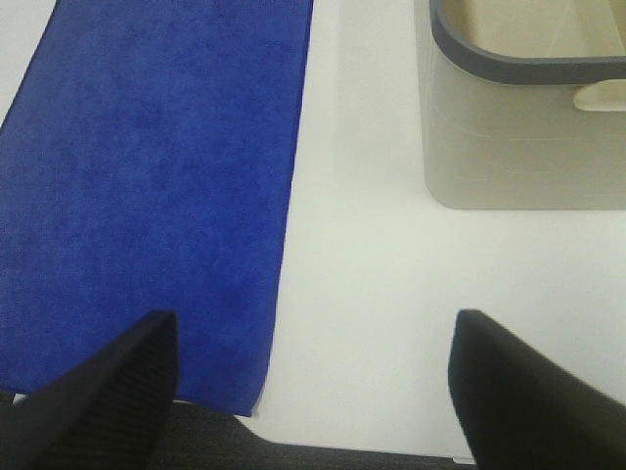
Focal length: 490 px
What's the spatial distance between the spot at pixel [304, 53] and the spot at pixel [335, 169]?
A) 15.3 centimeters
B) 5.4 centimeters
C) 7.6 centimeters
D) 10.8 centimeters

A)

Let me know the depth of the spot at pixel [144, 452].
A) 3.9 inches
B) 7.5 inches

A)

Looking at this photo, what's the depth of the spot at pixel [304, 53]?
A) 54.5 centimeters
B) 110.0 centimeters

A)

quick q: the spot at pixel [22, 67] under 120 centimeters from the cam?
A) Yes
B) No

A)

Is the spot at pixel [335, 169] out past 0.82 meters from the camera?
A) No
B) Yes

A)

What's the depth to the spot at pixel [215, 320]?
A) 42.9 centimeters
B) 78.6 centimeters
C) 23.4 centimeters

A)

